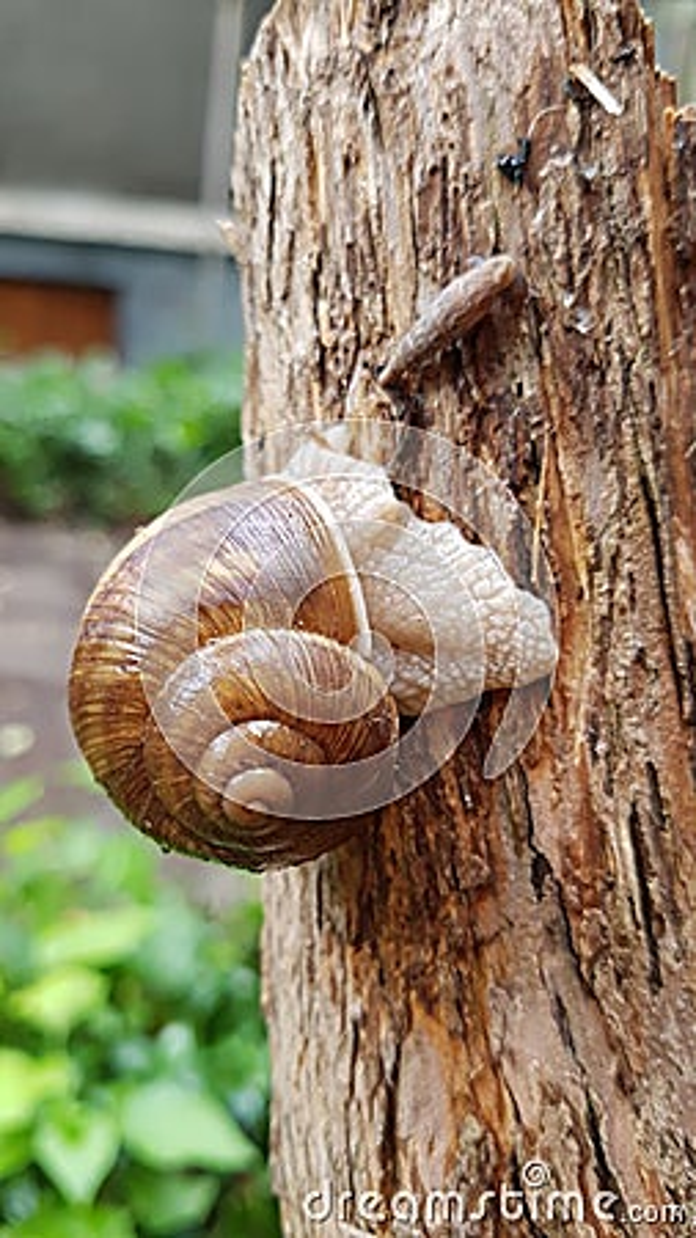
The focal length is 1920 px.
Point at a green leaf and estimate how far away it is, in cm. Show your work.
Location: (182, 1129)
Endpoints: (122, 1110), (257, 1156)
Size in pixels = sqrt((257 - 122)^2 + (1156 - 1110)^2) = 143 px
True size ≈ 4.0 cm
Distance from the camera = focal length * true size / size in pixels = 1920 * 4.0 / 143 = 53.7 cm
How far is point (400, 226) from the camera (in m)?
0.363
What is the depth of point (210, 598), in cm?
33.2
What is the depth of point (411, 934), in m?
0.369
